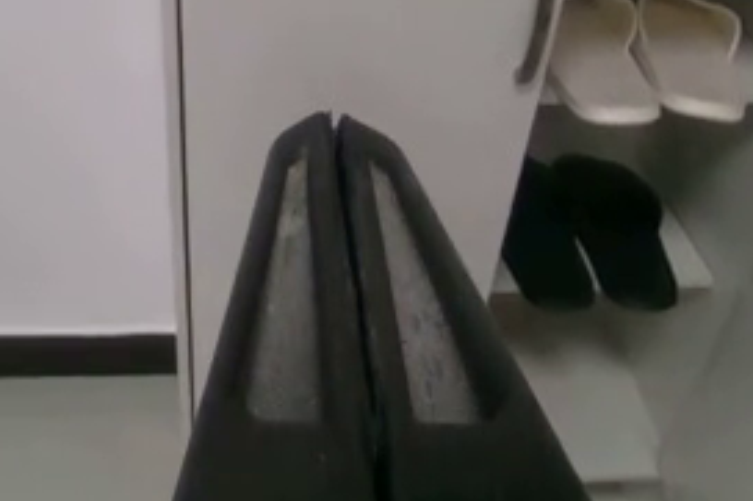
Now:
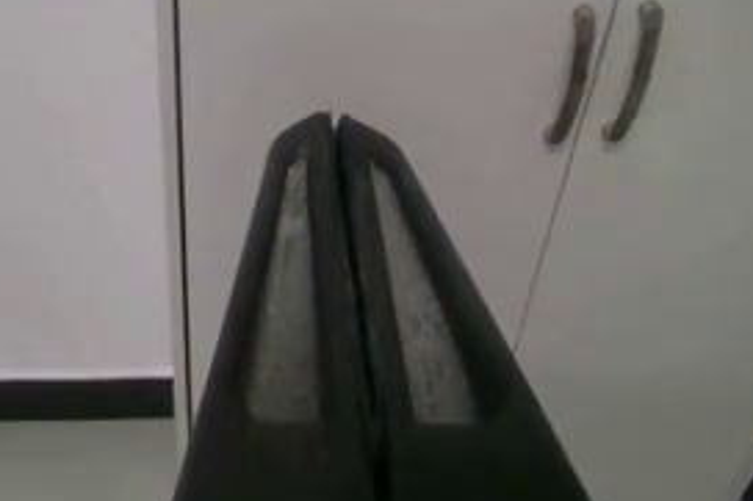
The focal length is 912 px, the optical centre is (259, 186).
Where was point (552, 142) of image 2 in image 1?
[521, 83]
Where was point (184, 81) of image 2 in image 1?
[185, 23]
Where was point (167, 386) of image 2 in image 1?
[171, 342]
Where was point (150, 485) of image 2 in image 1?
[154, 436]
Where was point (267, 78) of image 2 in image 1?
[261, 21]
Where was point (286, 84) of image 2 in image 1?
[278, 26]
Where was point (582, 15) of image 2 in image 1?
out of view
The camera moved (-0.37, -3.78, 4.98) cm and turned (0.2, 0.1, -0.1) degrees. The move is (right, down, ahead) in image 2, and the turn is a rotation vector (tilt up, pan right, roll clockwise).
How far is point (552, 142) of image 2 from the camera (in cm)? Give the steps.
Same point in image 1: (521, 83)
Lens distortion: small
With the camera's turn undone = (521, 83) rotated by (-0.2, -0.1, 0.1) degrees = (519, 87)
Disparity in y = 87 − 142 = -55 px
Pixels from centre = 87 − 186 = -99 px
Depth = (focal length × move down − pixels from centre × move ahead) ÷ disparity = (912 × (-3.78) − (-99) × 4.98) ÷ (-55) = (-3447.36 − (-493.02)) ÷ (-55) = -2954.34 ÷ (-55) = 53.7 cm
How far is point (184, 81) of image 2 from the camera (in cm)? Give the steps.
Same point in image 1: (185, 23)
Lens distortion: small
With the camera's turn undone = (185, 23) rotated by (-0.2, -0.1, 0.1) degrees = (184, 26)
Disparity in y = 26 − 81 = -55 px
Pixels from centre = 26 − 186 = -160 px
Depth = (focal length × move down − pixels from centre × move ahead) ÷ disparity = (912 × (-3.78) − (-160) × 4.98) ÷ (-55) = (-3447.36 − (-796.8)) ÷ (-55) = -2650.56 ÷ (-55) = 48.2 cm
